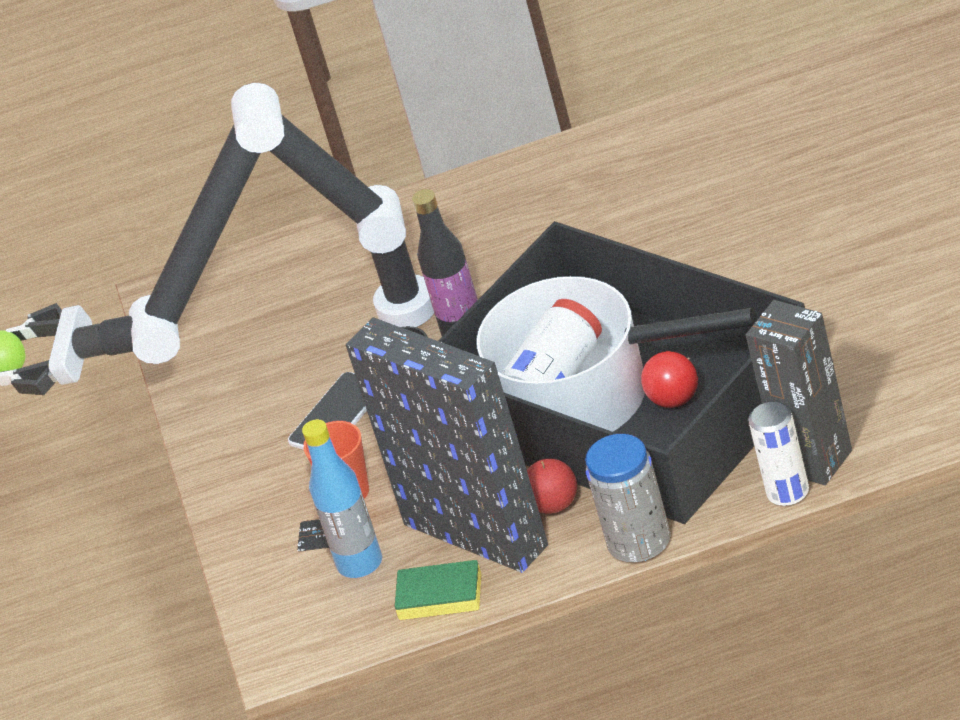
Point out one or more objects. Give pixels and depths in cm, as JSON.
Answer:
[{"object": "bottle", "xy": [442, 263], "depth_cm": 526.2}, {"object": "sponge", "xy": [438, 589], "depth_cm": 498.0}]

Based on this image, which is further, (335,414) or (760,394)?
(335,414)

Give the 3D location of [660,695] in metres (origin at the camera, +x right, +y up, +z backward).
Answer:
(0.266, -0.495, -5.985)

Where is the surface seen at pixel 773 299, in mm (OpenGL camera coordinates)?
(369, 76, -5105)

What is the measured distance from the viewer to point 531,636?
20.128ft

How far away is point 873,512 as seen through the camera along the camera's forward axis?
6170mm

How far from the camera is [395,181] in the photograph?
703.4 centimetres

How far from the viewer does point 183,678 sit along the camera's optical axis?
6234 mm

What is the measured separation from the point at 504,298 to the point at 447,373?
1.319 ft

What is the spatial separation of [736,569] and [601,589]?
1.206 meters

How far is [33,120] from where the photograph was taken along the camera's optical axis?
7403 millimetres

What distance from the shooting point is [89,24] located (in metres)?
7.591

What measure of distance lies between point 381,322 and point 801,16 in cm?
236.9

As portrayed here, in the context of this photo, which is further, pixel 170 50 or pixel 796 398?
pixel 170 50

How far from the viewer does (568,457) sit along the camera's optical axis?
16.643 ft

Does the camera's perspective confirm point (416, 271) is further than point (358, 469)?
Yes

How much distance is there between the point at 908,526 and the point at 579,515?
3.921 ft

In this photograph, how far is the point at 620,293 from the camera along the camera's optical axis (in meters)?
5.311
